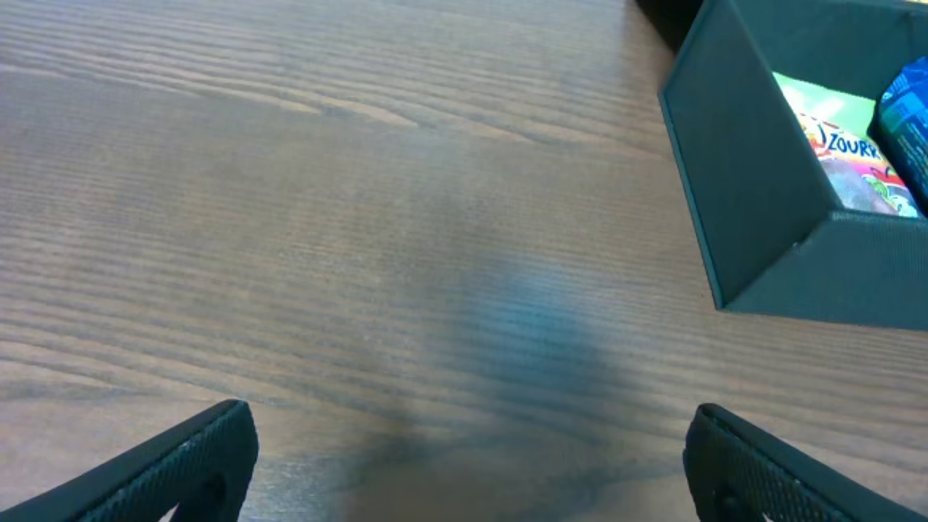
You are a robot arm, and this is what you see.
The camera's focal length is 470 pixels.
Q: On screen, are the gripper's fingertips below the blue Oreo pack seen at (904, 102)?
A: yes
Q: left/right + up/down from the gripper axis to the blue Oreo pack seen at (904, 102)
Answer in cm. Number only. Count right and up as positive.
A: (28.4, 3.2)
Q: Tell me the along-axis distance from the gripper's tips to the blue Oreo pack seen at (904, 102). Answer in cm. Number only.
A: 24.9
